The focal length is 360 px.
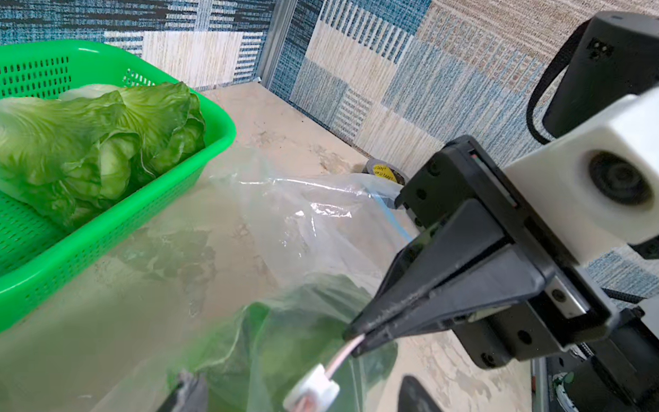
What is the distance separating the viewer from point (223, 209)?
47.7 cm

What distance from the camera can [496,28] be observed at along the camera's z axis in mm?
644

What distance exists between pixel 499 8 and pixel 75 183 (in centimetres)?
68.7

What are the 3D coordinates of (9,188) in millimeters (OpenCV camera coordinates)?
(-312, -16, 322)

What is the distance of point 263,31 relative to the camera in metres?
0.802

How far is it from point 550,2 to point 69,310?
770mm

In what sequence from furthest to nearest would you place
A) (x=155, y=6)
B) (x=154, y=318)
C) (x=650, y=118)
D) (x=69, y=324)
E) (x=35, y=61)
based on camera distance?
(x=155, y=6) > (x=35, y=61) > (x=154, y=318) > (x=69, y=324) > (x=650, y=118)

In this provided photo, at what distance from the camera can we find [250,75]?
33.79 inches

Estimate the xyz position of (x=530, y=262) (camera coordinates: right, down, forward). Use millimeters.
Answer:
(85, 22, 162)

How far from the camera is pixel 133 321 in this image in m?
0.322

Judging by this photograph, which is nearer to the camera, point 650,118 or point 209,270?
point 650,118

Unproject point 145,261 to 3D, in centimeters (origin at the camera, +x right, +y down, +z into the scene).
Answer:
(-19.8, 5.5, 37.0)

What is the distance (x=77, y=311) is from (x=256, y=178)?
1.000 feet

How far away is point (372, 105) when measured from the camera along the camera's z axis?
793mm

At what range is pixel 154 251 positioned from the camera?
0.384 meters

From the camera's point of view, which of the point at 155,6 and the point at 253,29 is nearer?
the point at 155,6

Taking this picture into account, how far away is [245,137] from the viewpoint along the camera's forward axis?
25.14 inches

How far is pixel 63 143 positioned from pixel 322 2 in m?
0.624

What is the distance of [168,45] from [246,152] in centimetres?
23.1

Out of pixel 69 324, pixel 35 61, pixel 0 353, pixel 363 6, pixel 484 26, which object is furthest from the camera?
pixel 363 6

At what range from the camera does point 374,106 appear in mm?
791

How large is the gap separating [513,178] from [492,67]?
578 millimetres

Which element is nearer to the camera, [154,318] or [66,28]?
[154,318]
